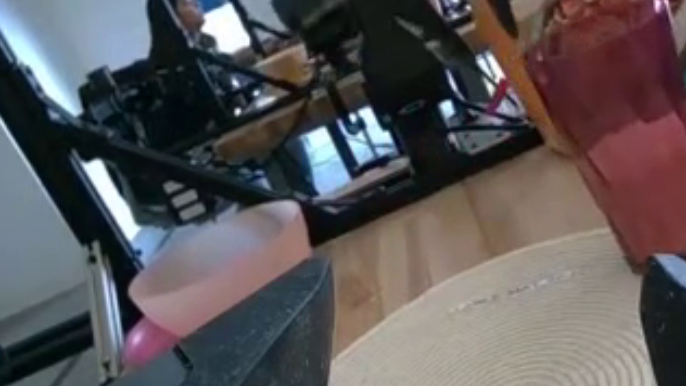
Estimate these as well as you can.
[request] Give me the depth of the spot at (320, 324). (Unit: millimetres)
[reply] roughly 94 mm
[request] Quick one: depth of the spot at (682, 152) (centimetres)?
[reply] roughly 37.4 cm
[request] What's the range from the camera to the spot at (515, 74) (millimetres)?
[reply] roughly 640 mm
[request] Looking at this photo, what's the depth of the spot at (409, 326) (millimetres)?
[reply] roughly 526 mm
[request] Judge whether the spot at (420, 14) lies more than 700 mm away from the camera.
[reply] no
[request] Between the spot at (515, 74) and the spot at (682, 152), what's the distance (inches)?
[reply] roughly 11.1 in
